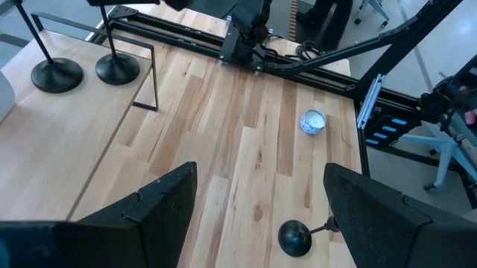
<question>side-to-side offset of the corner candlestick holder at pixel 57,74 from fingertips
Give it in cm.</question>
<answer>left: 29.2</answer>
<question>Distance the end effector must still advance to draw level with the corner candlestick holder at pixel 57,74 (cm)? Number only.</question>
<answer>27.9</answer>
